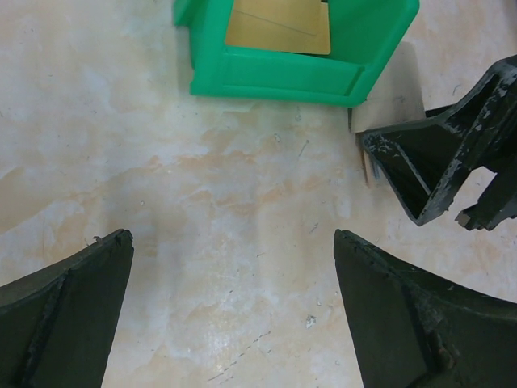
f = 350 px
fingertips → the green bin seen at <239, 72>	94mm
